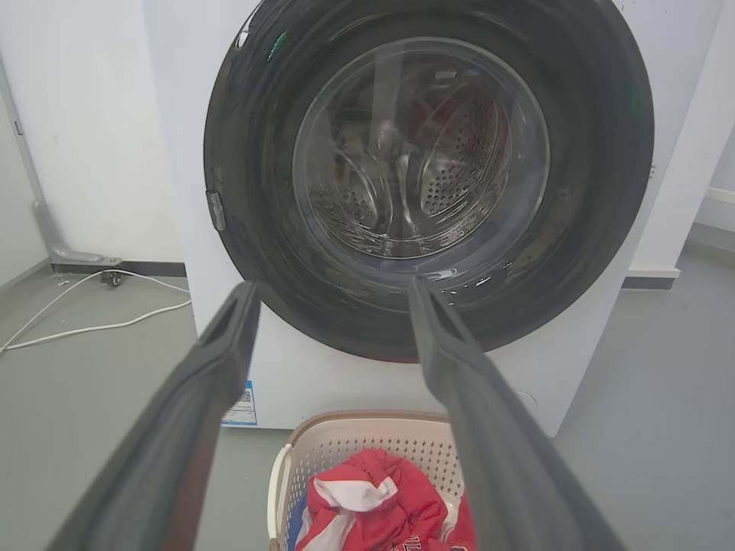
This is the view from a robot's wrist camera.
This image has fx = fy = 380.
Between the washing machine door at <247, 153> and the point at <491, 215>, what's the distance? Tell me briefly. I get 332 millimeters.
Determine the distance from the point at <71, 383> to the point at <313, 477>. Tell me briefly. I get 625 millimeters.
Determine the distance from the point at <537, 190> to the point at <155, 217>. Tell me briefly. That's roughly 1040 millimeters.
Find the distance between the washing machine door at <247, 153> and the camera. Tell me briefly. I'd say 408 millimeters.
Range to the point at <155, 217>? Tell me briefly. Maybe 1080 millimeters.
